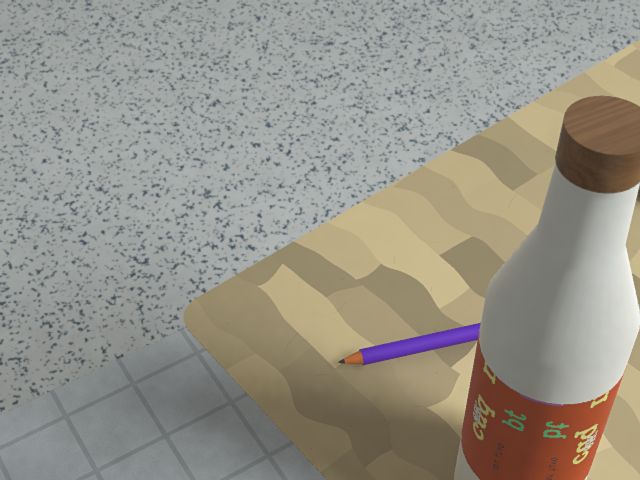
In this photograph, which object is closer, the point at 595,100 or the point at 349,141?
the point at 595,100

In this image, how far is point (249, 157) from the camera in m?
1.85

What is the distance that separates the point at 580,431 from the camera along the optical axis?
42.0 centimetres

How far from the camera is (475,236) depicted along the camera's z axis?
625 mm

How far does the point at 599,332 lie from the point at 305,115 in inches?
62.04

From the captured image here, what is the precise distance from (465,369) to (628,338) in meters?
0.17

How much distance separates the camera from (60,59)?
2049 mm

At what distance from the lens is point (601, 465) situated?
516mm

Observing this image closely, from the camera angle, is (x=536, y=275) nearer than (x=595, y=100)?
No

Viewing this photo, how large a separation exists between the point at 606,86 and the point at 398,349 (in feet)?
0.93

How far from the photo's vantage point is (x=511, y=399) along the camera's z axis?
41.3cm

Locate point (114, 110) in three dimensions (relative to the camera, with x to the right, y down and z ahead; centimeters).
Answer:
(-38.4, -24.2, 193.9)

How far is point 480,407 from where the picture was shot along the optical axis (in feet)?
1.43

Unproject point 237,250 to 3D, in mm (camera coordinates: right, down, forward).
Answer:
(-135, 17, 1692)

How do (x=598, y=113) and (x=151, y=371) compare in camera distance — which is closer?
(x=598, y=113)

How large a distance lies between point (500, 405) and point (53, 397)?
0.812 feet

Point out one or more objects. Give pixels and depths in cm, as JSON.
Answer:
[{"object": "pen", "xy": [414, 345], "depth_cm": 55.8}]

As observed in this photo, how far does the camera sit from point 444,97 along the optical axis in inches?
77.34
